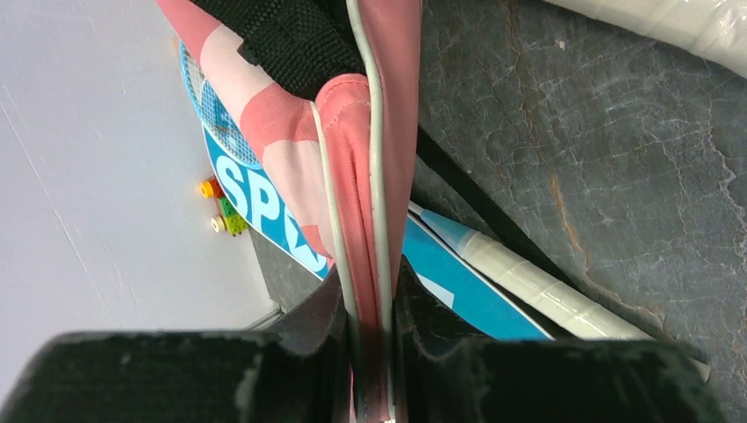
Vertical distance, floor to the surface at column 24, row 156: 23 cm
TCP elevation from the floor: 16 cm
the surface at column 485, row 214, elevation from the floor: 0 cm
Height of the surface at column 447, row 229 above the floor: 2 cm
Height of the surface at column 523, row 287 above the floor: 2 cm
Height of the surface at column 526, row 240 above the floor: 0 cm
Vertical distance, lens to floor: 24 cm
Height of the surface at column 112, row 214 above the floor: 17 cm
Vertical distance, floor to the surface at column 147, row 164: 10 cm
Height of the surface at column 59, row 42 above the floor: 15 cm
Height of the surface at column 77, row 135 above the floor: 17 cm
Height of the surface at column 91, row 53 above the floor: 12 cm
